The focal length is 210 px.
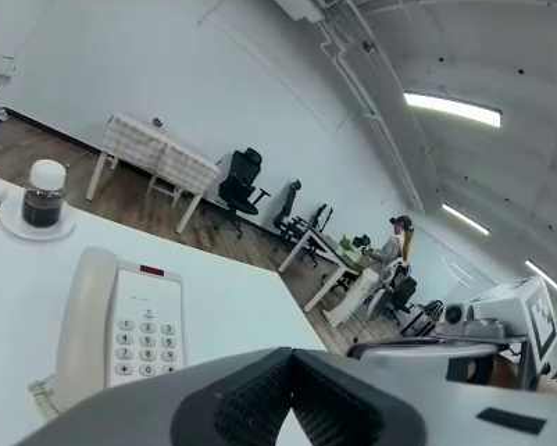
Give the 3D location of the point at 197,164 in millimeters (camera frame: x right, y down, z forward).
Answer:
(-706, -522, 1792)

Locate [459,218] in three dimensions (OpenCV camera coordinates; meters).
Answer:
(4.946, -0.248, 4.665)

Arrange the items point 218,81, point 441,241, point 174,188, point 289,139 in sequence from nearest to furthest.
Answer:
1. point 218,81
2. point 174,188
3. point 289,139
4. point 441,241

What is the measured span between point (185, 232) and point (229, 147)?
146.7 centimetres

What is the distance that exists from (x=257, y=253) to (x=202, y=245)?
3.113 ft

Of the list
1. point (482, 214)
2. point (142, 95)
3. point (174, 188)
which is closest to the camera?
point (142, 95)

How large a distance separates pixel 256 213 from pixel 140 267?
2.705m

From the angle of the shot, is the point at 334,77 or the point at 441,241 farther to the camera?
the point at 441,241

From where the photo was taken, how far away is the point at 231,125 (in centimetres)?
282.4

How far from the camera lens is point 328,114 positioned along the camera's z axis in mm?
3331

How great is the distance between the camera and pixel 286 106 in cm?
299.8

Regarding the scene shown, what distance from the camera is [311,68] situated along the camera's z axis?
9.295 ft

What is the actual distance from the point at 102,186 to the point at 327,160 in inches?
133.77

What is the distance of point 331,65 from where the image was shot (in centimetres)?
290.3

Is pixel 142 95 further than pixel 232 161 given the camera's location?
No

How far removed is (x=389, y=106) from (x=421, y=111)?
2.170 ft

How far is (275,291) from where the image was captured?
0.655 meters

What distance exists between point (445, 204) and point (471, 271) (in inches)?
74.46

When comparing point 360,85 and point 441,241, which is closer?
point 360,85

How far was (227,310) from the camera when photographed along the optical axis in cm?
44.8

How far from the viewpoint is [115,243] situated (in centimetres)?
38.3

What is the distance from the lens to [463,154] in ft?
10.861

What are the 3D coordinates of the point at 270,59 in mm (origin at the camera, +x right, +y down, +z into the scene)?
(-137, -2264, 2557)
